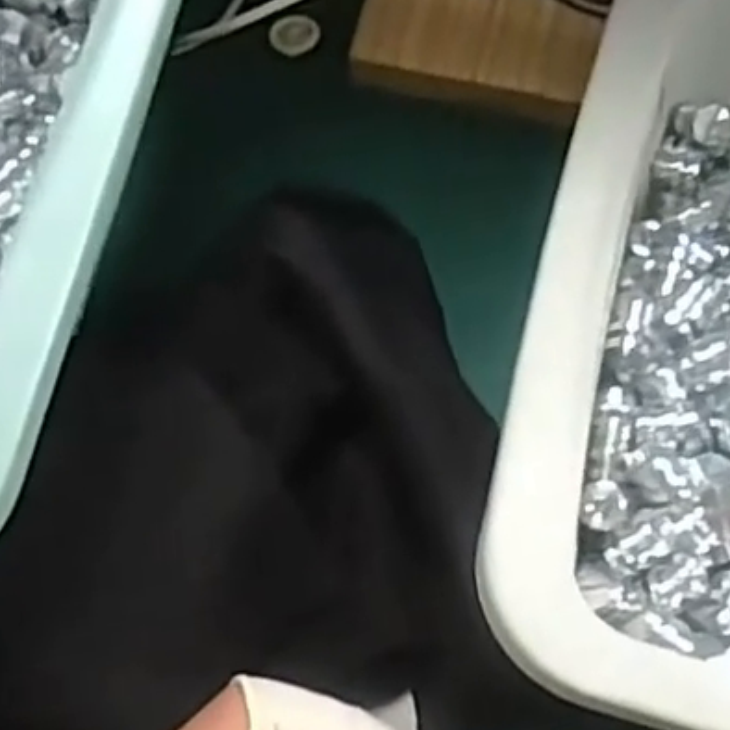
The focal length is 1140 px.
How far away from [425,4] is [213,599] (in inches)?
9.60

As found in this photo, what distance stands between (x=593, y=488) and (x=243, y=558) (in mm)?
100

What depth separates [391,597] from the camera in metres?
0.313

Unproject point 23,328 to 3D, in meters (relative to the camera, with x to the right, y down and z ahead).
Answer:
(-0.074, -0.008, 0.252)

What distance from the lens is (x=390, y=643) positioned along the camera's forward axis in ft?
1.025

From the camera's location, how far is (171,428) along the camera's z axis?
0.318 metres

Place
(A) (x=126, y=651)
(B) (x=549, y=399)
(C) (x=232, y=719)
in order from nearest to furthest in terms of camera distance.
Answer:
(C) (x=232, y=719) → (B) (x=549, y=399) → (A) (x=126, y=651)

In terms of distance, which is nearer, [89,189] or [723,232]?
[89,189]

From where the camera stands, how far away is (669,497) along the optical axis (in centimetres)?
28.8

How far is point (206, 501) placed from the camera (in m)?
0.319

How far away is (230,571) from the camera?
320 millimetres

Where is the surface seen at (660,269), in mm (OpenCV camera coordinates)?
(86, -28, 328)

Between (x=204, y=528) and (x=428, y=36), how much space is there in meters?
0.214

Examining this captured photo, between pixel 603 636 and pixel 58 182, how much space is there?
159mm

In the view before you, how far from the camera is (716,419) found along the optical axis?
0.300 meters

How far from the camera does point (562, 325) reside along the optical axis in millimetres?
291

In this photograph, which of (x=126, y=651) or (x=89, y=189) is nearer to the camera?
(x=89, y=189)

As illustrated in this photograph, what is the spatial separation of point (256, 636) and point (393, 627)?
0.039 m

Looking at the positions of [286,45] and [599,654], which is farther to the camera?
[286,45]

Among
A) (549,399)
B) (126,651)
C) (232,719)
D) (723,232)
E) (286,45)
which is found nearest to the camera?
(232,719)

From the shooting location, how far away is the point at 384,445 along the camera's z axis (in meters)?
0.314

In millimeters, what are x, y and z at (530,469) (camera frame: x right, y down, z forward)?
(40, 25, 272)

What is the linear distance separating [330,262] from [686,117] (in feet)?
0.460
